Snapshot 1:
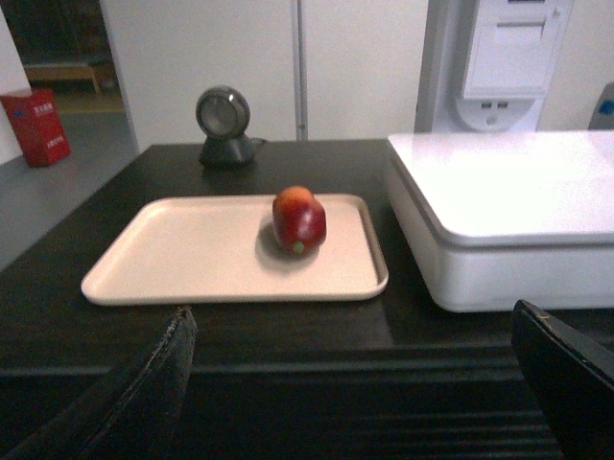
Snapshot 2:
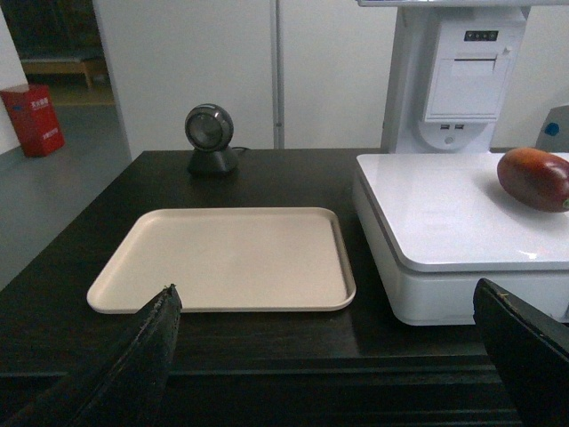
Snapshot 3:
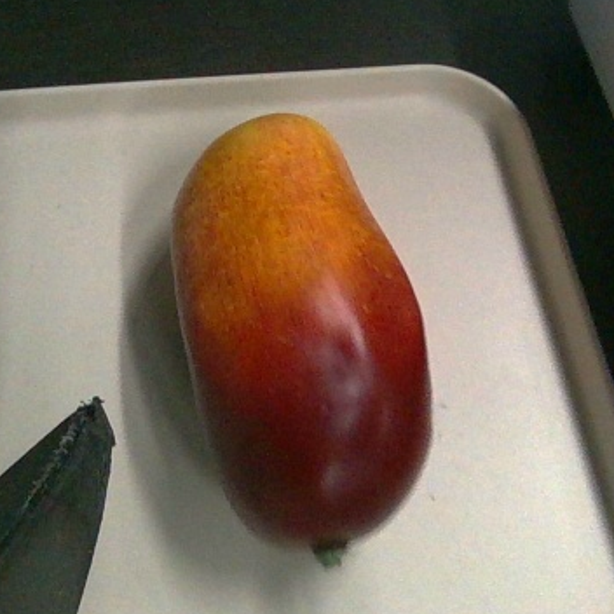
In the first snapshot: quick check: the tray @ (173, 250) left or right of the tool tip left
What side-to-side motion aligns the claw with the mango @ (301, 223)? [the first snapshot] left by 24 millimeters
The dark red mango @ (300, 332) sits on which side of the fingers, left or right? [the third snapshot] left
